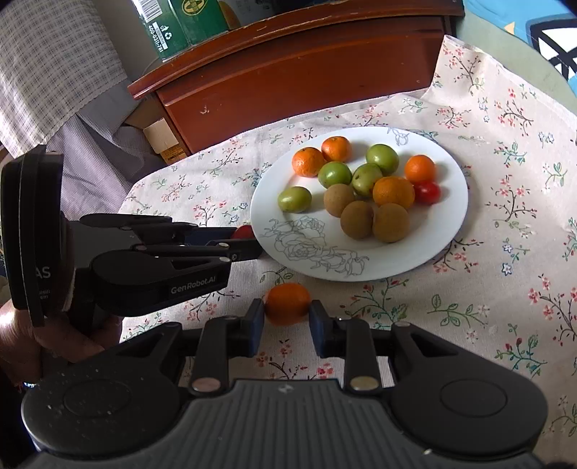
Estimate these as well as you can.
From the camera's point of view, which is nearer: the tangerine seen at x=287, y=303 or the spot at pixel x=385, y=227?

the tangerine seen at x=287, y=303

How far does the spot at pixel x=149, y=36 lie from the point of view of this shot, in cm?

around 25.6 cm

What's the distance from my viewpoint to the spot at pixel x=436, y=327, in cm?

around 14.9 cm

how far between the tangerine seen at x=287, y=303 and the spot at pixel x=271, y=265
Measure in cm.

around 8.9 cm

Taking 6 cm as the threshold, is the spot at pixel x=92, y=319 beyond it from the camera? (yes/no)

yes

